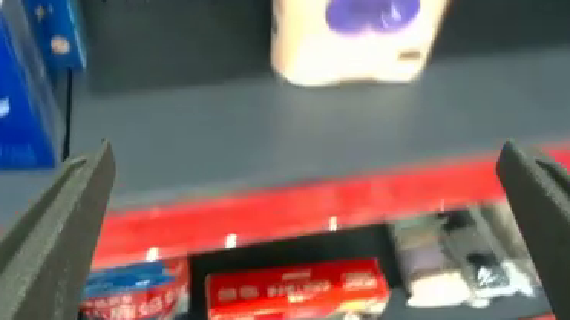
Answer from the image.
camera distance: point (313,83) less than point (120,130)?

No

Point (293,290) vs point (365,150), which is nearer the lens?

Point (365,150)

Tell me which of point (238,300) and point (322,49) is more distant from the lens.

Point (238,300)

Kindly provide the distance between point (322,49) and point (120,130).

7.6in

How far back from the lens is point (535,236)?

4.4in

